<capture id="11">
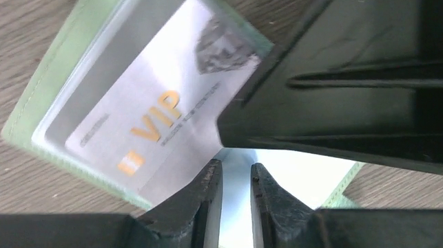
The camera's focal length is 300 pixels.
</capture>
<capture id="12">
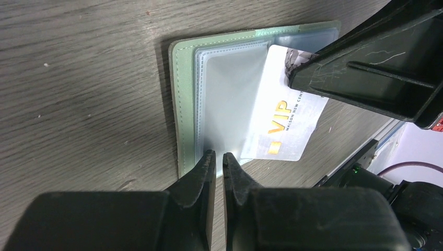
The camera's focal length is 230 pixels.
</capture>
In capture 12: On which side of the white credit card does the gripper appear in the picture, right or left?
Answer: left
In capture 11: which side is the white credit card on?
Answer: left
